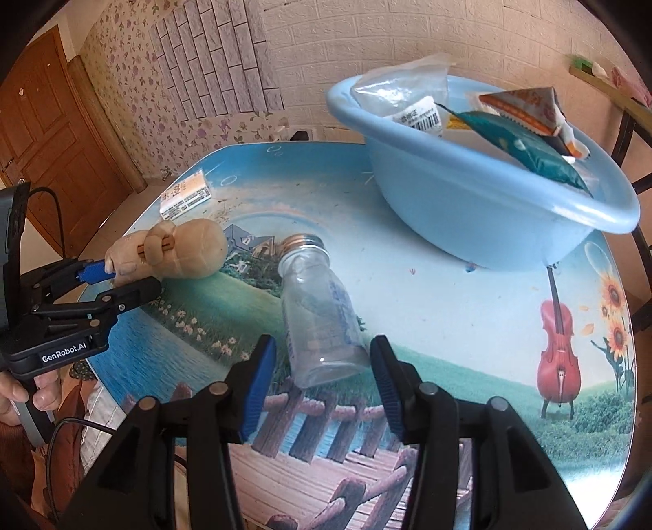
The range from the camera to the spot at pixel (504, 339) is 12.0 cm.
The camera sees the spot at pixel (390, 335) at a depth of 13.5 cm.
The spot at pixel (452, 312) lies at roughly 13.7 cm from the camera.
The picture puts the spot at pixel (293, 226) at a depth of 20.0 cm.
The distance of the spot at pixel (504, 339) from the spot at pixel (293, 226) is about 17.6 cm.
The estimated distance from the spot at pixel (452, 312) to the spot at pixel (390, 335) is 4.2 cm.
